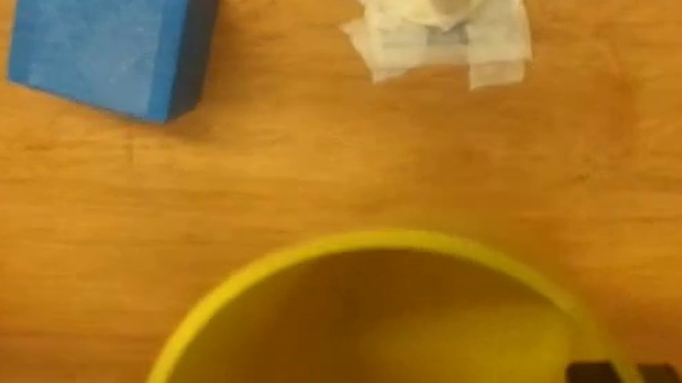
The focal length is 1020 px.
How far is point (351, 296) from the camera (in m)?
0.23
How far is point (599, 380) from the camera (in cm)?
15.9
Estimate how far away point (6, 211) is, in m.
0.25
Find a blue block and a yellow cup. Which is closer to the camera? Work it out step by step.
Blue block: at (114, 25), depth: about 20.8 cm
Yellow cup: at (359, 372), depth: about 23.6 cm
Comparison: 20.8 < 23.6
Closer to the camera: blue block
